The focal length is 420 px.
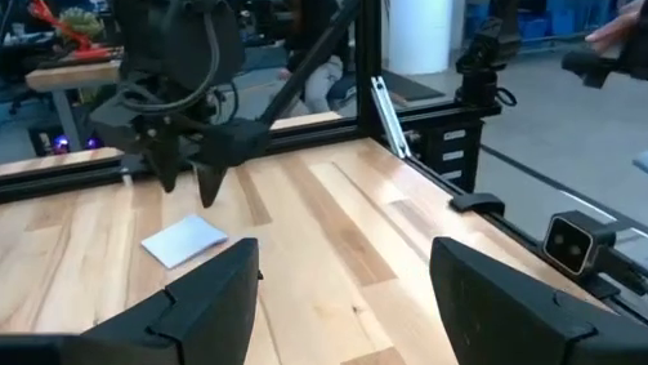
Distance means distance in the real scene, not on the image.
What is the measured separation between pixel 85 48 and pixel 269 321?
2230 millimetres

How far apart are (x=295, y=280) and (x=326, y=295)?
4.0 centimetres

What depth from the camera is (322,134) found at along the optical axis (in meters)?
0.754

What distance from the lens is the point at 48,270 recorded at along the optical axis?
0.444 m

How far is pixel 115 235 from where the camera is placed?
506mm

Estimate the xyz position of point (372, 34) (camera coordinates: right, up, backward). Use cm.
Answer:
(8.2, 24.9, -70.7)

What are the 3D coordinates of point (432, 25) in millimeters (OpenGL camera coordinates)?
(1178, 1713, -4591)

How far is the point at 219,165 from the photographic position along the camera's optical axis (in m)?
0.374

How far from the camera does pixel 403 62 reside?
4.770 metres

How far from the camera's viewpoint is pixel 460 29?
509.8cm

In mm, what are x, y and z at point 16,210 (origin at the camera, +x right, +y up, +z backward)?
(-441, -41, -577)

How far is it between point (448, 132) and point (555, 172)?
2.204m

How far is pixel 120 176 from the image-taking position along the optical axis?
0.644 metres

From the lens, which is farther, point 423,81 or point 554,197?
point 423,81

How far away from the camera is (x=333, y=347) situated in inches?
13.20

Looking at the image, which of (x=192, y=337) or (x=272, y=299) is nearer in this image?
(x=192, y=337)

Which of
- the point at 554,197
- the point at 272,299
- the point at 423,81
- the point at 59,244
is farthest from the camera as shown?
the point at 423,81

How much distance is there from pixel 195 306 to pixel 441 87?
4785mm

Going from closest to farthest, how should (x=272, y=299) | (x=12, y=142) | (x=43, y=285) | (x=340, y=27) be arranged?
(x=272, y=299) < (x=43, y=285) < (x=340, y=27) < (x=12, y=142)

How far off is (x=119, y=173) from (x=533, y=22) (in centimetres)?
564.2

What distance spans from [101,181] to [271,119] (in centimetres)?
29.1

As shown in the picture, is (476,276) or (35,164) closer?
(476,276)

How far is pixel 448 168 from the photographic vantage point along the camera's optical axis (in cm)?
86.3
